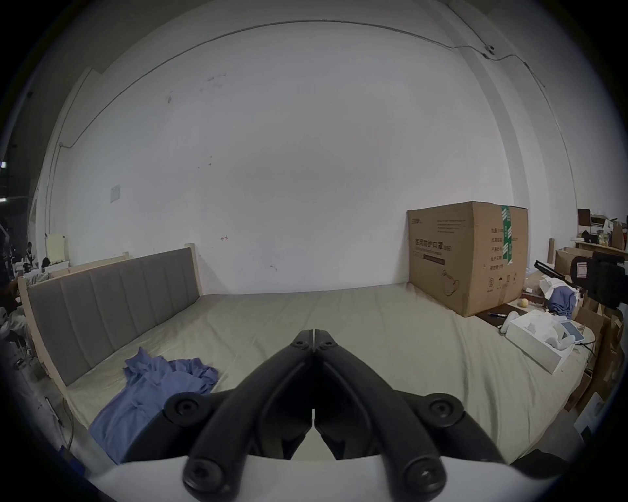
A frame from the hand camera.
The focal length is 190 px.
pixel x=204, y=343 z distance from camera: 23.0 in
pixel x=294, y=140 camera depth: 43.3 in
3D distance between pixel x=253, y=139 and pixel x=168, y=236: 38.7 in
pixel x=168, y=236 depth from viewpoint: 46.2 in
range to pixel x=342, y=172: 44.5 in
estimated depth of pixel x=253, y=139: 43.2 in
